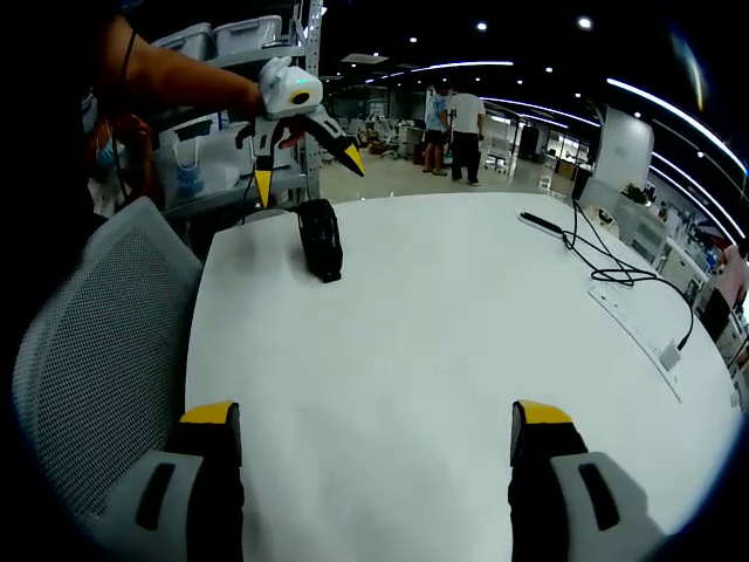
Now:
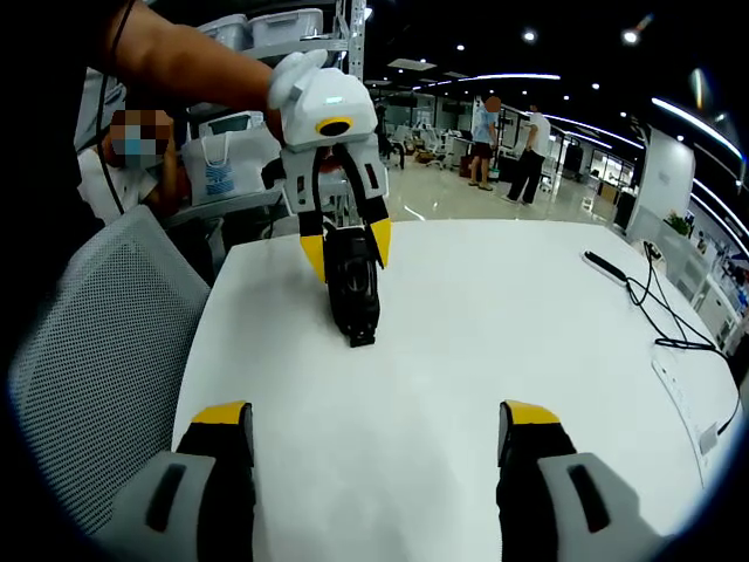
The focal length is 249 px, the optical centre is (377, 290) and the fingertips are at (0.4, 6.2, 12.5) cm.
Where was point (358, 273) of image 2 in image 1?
[325, 226]
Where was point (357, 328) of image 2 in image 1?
[327, 270]
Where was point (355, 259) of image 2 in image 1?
[322, 216]
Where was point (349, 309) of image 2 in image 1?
[319, 252]
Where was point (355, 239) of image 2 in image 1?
[320, 207]
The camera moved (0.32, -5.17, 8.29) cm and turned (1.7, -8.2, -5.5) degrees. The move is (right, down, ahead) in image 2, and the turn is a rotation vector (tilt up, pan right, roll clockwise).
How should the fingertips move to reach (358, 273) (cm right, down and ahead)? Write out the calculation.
Same point in image 1: (325, 226)
Lens distortion: too large to triangulate
Depth ≈ 21.8 cm
Right of the camera = (x - centre x) × depth / focal length = (358 - 377) × 21.8 / 249 = -1.7 cm
Down from the camera = (y - centre y) × depth / focal length = (273 - 290) × 21.8 / 249 = -1.5 cm
From the fingertips = (right, down, depth) - fingertips = (-1.7, -1.5, 21.8) - (0.4, 6.2, 12.5) = (-2.1, -7.7, 9.3) cm
Between the fingers? no
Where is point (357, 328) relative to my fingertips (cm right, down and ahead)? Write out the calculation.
Same point in image 1: (327, 270)
Lens distortion: small
With the camera's turn undone = (327, 270) rotated by (-1.7, 8.2, 5.5) degrees = (365, 275)
Shift in y = 275 - 328 = -53 px
Pixels from centre = 275 - 290 = -15 px
Depth = (focal length × move down - pixels from centre × move ahead) / shift = (249 × (-5.17) - (-15) × 8.29) / (-53) = (-1287.33 - (-124.35)) / (-53) = -1162.98 / (-53) = 21.9 cm
Right of the camera = (x - centre x) × depth / focal length = (357 - 377) × 21.9 / 249 = -1.8 cm
Down from the camera = (y - centre y) × depth / focal length = (328 - 290) × 21.9 / 249 = 3.3 cm
From the fingertips = (right, down, depth) - fingertips = (-1.8, 3.3, 21.9) - (0.4, 6.2, 12.5) = (-2.2, -2.9, 9.4) cm
Between the fingers? no
